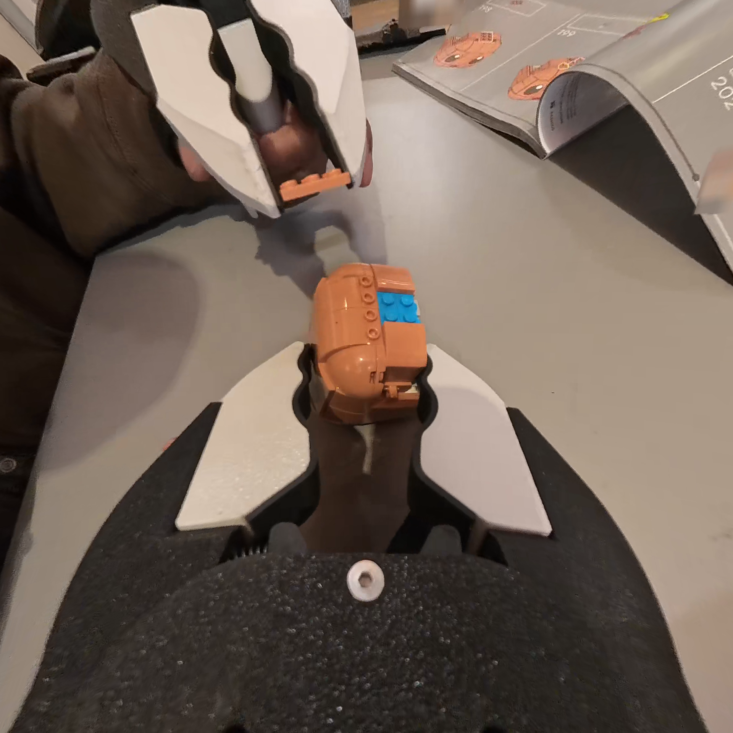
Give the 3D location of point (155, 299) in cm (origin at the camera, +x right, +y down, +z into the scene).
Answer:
(-17.0, -5.4, 24.8)

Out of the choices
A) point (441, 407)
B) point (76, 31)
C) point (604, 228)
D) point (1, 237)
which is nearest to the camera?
point (441, 407)

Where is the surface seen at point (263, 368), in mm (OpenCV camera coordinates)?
(-36, 1, 107)

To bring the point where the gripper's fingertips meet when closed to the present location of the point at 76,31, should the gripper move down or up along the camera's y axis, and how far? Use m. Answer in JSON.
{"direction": "up", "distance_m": 0.354}

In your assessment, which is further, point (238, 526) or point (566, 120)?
point (566, 120)

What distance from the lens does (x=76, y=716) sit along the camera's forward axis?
3.7 centimetres

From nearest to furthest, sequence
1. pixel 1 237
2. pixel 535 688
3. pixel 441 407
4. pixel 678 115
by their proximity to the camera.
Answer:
pixel 535 688, pixel 441 407, pixel 678 115, pixel 1 237

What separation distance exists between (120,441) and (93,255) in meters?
0.198

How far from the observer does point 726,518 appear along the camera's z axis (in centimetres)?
11.5

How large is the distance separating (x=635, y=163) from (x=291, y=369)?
23.7 cm

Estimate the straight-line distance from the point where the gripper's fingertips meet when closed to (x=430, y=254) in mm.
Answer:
92

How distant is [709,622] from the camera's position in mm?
106

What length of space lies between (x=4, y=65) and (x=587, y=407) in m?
0.449

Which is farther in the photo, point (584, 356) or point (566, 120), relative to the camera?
point (566, 120)

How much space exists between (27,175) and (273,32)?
256 millimetres

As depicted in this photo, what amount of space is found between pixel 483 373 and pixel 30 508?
0.956ft

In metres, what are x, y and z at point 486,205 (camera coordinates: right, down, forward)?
(0.079, -0.105, 0.201)

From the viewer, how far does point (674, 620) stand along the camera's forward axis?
0.108 metres

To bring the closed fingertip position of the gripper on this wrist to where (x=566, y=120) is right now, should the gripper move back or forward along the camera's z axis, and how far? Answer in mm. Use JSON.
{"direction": "forward", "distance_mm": 51}

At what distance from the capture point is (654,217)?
6.63 inches

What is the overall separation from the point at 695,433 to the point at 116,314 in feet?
1.214

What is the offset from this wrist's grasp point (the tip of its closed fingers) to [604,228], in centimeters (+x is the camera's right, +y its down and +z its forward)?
(13.5, -6.9, 2.9)

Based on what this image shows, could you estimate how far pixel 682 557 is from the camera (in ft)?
0.374

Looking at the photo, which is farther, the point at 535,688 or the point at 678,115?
the point at 678,115

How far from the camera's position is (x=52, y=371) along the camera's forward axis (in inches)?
9.30

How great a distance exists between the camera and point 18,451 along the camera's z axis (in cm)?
20.8

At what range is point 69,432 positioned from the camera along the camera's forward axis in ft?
0.703
